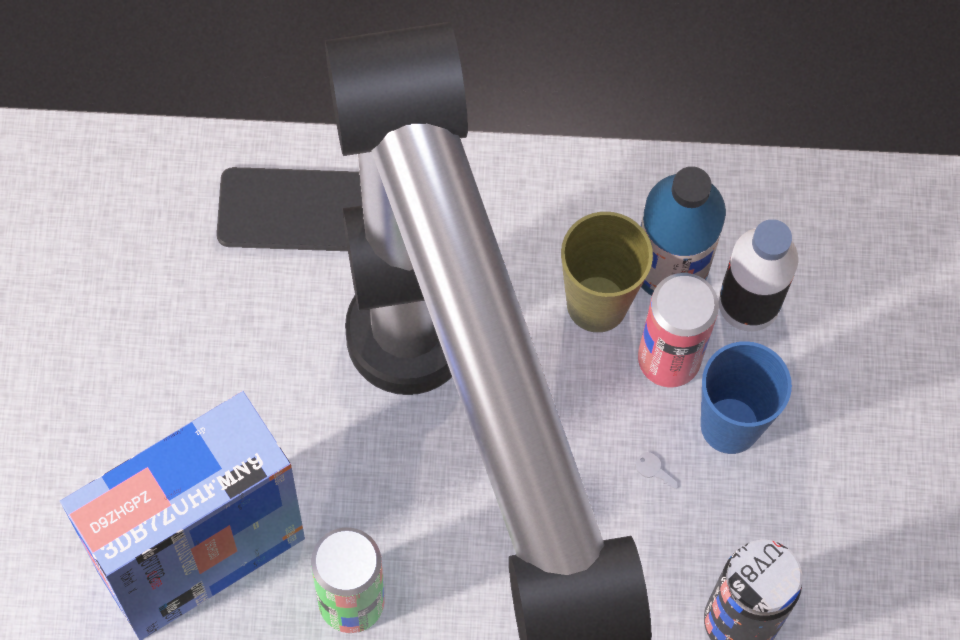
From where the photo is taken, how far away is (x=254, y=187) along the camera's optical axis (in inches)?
79.29

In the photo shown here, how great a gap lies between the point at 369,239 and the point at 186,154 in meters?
0.341

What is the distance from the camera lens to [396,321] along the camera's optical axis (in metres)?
1.856

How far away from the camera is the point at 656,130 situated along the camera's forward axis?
111.19 inches

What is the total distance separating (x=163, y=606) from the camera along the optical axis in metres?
1.840

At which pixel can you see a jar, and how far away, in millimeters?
(754, 593), 1754 millimeters

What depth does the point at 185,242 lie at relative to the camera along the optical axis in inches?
78.91

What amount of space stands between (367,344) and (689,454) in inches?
11.01

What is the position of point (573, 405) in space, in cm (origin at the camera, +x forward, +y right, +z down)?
(196.1, 7.7, 7.1)

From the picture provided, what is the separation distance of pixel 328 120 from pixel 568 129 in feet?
0.938

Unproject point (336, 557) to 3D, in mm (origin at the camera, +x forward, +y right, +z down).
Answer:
(1775, -108, 178)

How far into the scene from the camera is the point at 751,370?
6.255ft

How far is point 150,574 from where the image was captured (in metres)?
1.746

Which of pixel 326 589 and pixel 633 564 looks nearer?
pixel 633 564

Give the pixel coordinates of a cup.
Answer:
(603,267)

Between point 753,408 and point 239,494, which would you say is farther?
point 753,408

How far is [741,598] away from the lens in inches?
69.01

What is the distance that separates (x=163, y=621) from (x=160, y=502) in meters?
0.203
